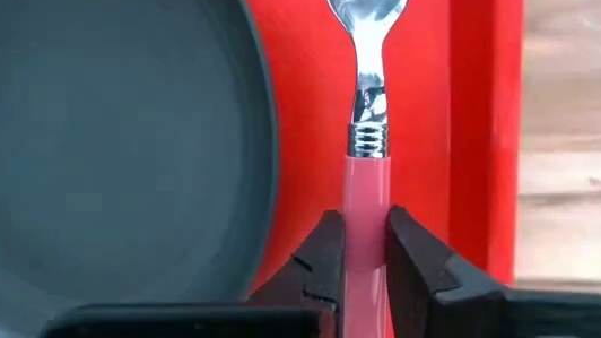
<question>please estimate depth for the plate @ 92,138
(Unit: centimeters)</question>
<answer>19</answer>
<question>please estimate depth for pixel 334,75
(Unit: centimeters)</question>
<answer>17</answer>
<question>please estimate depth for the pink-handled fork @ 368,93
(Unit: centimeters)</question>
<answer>10</answer>
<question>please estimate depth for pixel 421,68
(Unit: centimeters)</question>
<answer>16</answer>
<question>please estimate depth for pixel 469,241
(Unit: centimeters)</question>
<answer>16</answer>
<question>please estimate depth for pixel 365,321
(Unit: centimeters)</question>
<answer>10</answer>
